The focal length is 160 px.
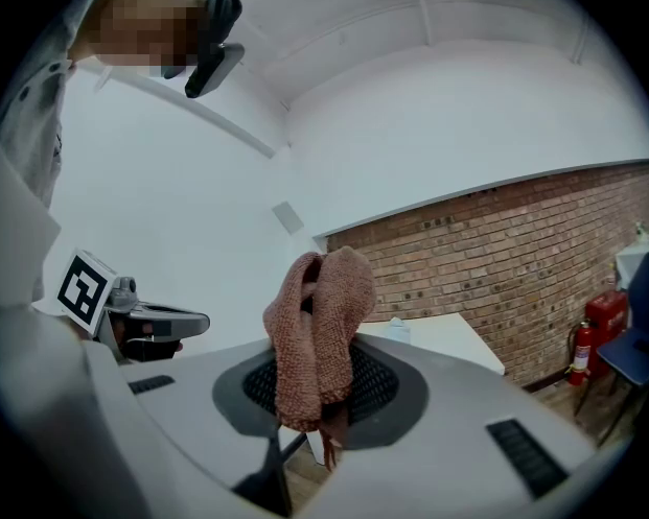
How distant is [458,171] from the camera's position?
705mm

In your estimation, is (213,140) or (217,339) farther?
(213,140)

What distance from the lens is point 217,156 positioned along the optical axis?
2.521 ft

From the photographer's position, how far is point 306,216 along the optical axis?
3.974 feet

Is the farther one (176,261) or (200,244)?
(200,244)

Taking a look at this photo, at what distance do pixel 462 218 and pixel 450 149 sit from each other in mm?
444

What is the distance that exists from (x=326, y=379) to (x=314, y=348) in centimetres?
1.8

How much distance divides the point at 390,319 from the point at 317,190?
3.559ft

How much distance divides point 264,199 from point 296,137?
85.8cm

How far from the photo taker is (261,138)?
1.041 meters

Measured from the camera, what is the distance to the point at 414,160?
835 mm

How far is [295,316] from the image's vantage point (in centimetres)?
7.9

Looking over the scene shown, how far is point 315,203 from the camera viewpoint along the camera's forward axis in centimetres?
118.2

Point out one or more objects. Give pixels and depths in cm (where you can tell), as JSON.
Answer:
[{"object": "cloth", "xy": [321, 329], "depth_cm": 8.2}, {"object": "fire extinguisher", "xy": [581, 352]}]

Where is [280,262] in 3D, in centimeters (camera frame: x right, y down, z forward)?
(-30.8, 2.2, 108.7)

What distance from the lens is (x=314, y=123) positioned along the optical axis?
4.104 ft

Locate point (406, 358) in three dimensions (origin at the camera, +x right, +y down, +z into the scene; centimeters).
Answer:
(4.2, 5.1, 6.8)

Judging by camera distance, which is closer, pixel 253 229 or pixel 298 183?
pixel 253 229
